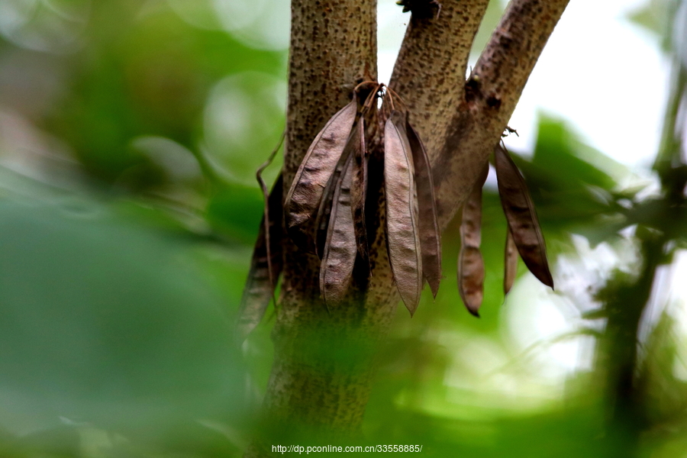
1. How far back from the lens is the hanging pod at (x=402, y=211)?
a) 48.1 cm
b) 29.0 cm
b
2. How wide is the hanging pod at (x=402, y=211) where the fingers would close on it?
1.3 cm
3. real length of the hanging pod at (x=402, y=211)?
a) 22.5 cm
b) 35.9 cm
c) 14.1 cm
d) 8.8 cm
d
